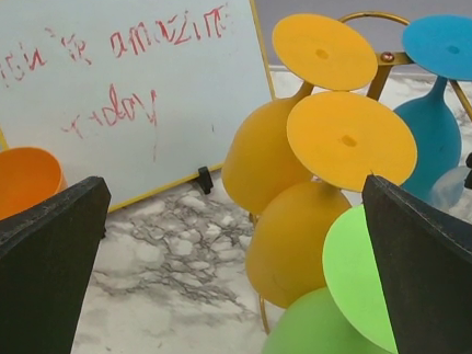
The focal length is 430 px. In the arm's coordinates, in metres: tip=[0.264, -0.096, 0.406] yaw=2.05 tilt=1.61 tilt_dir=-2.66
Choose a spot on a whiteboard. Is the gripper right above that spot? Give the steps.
Whiteboard: pixel (128, 71)
Spot straight below the gripper: below the picture
Error right in the picture: about -0.126 m
Error up in the picture: about 0.324 m
Picture right, in the arm's axes = (cos(yaw), sin(yaw)) = (cos(2.05), sin(2.05)) = (-0.461, 0.887)
Picture up, in the arm's axes = (-sin(yaw), cos(yaw)) = (-0.887, -0.461)
Move = error right * picture right + error up * picture up = -0.126 * (-0.461, 0.887) + 0.324 * (-0.887, -0.461) = (-0.229, -0.261) m
Goal = tip + move = (0.264, -0.096) + (-0.229, -0.261) = (0.035, -0.357) m
Length of the move = sqrt((-0.229)^2 + (-0.261)^2) = 0.347 m
Lined up (within 0.02 m)? 0.347 >= 0.02, so no
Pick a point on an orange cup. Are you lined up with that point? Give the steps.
Orange cup: pixel (24, 175)
Spot straight below the gripper: below the picture
Error right in the picture: about -0.207 m
Error up in the picture: about 0.177 m
Picture right, in the arm's axes = (cos(yaw), sin(yaw)) = (cos(2.05), sin(2.05)) = (-0.461, 0.887)
Picture up, in the arm's axes = (-sin(yaw), cos(yaw)) = (-0.887, -0.461)
Move = error right * picture right + error up * picture up = -0.207 * (-0.461, 0.887) + 0.177 * (-0.887, -0.461) = (-0.062, -0.265) m
Goal = tip + move = (0.264, -0.096) + (-0.062, -0.265) = (0.202, -0.361) m
Length of the move = sqrt((-0.062)^2 + (-0.265)^2) = 0.272 m
Lined up (within 0.02 m)? 0.272 >= 0.02, so no
